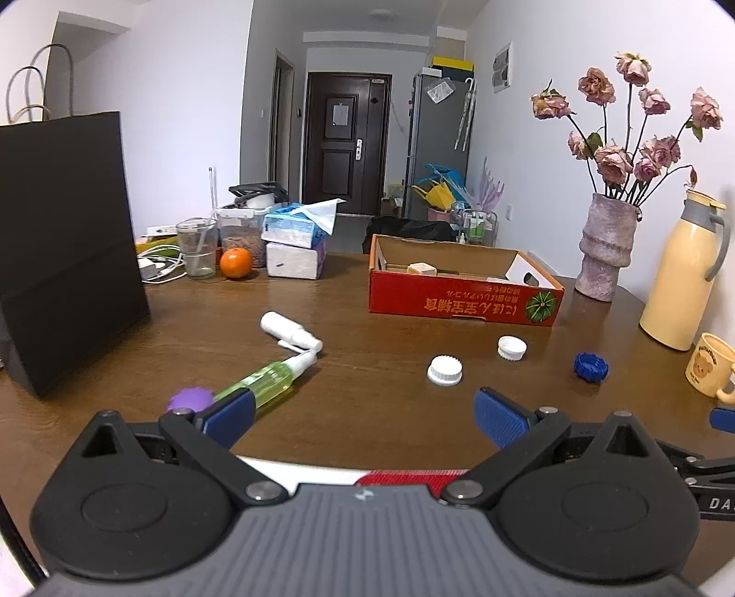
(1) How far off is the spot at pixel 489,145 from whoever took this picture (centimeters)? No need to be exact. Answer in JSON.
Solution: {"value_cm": 234}
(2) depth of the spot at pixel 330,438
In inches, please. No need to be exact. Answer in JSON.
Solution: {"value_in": 12}
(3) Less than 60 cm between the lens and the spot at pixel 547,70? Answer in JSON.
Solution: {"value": false}
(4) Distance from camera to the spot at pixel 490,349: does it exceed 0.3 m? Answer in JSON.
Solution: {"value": true}
